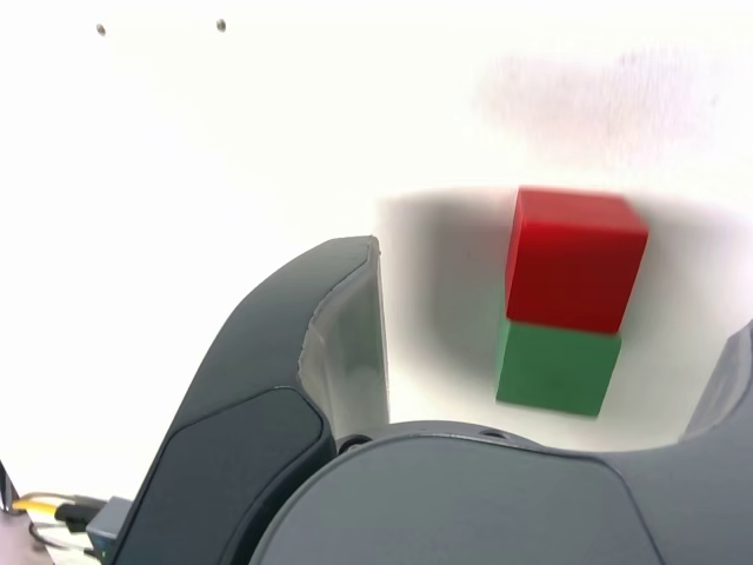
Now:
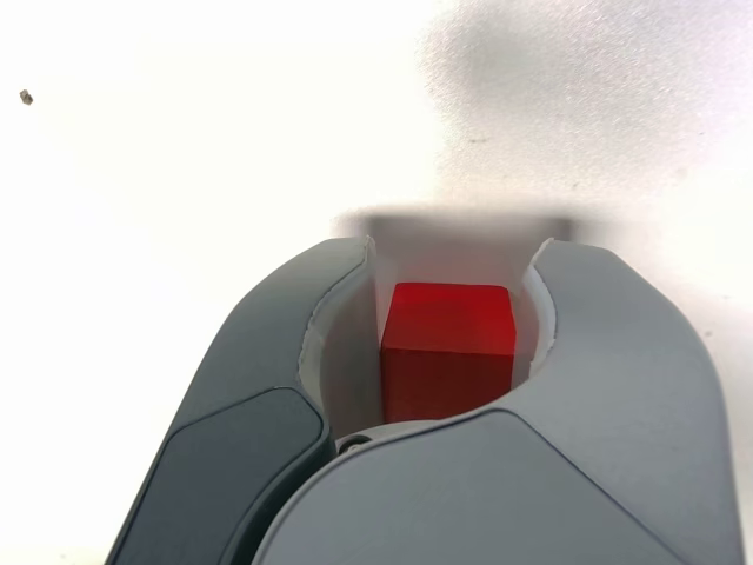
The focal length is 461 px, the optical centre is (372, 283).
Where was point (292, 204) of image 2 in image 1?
[447, 121]
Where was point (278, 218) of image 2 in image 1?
[431, 134]
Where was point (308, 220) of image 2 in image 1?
[460, 136]
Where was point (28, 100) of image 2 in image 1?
[223, 28]
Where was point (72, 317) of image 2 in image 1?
[220, 234]
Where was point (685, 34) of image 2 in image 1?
out of view
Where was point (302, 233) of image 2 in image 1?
[452, 149]
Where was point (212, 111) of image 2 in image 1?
[387, 34]
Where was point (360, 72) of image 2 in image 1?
out of view
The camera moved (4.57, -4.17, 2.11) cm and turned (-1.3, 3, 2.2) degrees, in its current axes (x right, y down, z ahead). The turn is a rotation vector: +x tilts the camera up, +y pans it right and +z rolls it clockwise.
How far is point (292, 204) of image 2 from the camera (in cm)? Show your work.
In image 1: (447, 121)
Lens distortion: small
With the camera's turn undone = (447, 121) rotated by (1.3, -3, -2.2) degrees = (416, 108)
Disparity in x = 416 - 292 = 124 px
Pixels from centre = 416 - 372 = 44 px
Depth = (focal length * move right - pixels from centre * move ahead) / disparity = (461 * 4.57 - 44 * 2.11) / 124 = (2106.77 - 92.84) / 124 = 2013.93 / 124 = 16.2 cm
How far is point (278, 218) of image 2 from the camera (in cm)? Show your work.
In image 1: (431, 134)
Lens distortion: small
With the camera's turn undone = (431, 134) rotated by (1.3, -3, -2.2) degrees = (401, 121)
Disparity in x = 401 - 278 = 123 px
Pixels from centre = 401 - 372 = 29 px
Depth = (focal length * move right - pixels from centre * move ahead) / disparity = (461 * 4.57 - 29 * 2.11) / 123 = (2106.77 - 61.19) / 123 = 2045.58 / 123 = 16.6 cm
